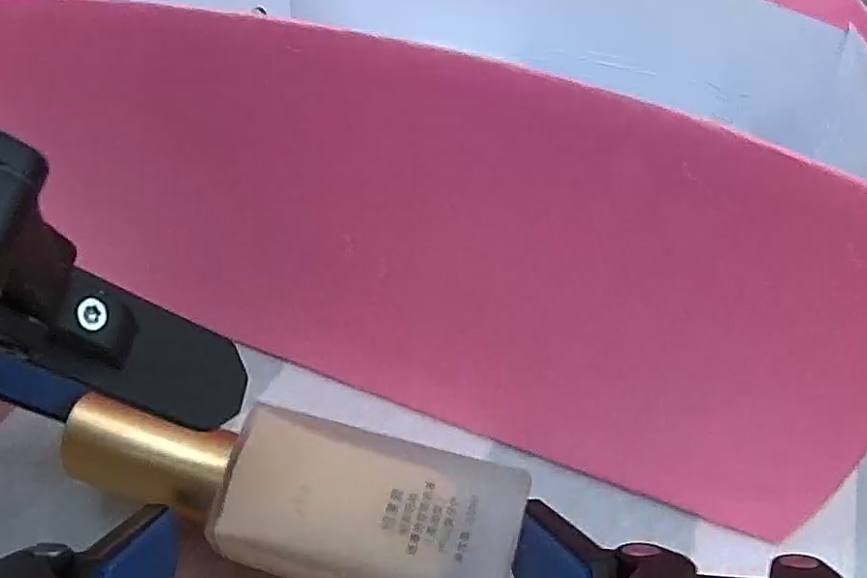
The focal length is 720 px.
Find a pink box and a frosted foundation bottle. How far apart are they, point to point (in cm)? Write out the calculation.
Pink box: pixel (625, 205), depth ≈ 13.7 cm
Frosted foundation bottle: pixel (349, 511), depth ≈ 12.7 cm
Difference across the image ≈ 8.1 cm
Depth difference = 13.7 - 12.7 = 1.0 cm
Straight-line distance = sqrt(difference across the image^2 + depth difference^2) = sqrt(8.1^2 + 1.0^2) = 8.2 cm
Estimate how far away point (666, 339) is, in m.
0.153
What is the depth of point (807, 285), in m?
0.126
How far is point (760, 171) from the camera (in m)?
0.117
